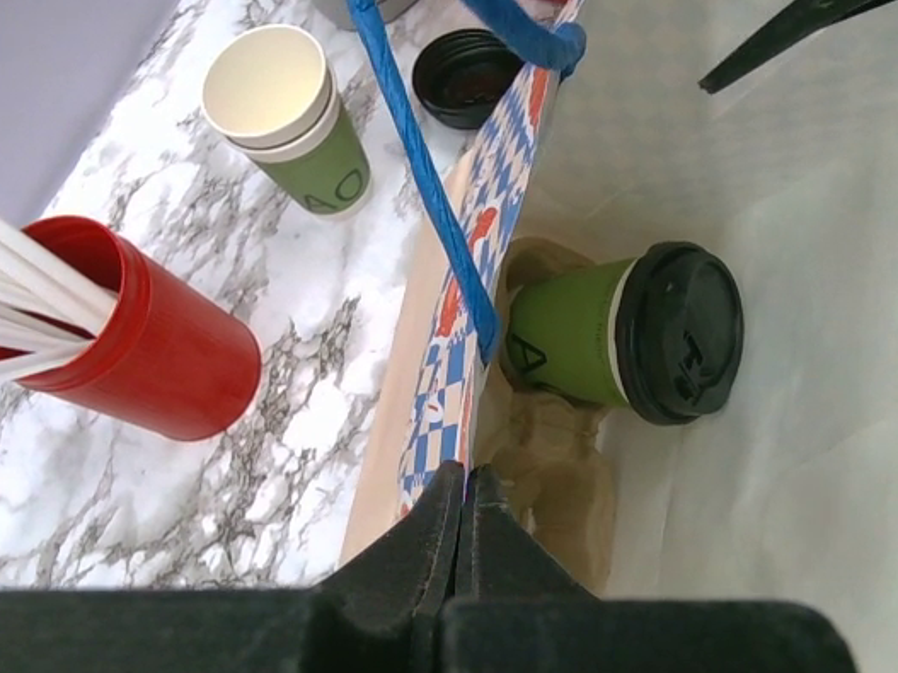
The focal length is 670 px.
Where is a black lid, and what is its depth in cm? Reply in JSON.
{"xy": [680, 312], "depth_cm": 30.1}
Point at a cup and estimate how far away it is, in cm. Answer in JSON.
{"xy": [271, 97], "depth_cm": 43.1}
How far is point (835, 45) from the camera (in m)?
0.24
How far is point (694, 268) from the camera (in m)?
0.30
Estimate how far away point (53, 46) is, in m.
0.57
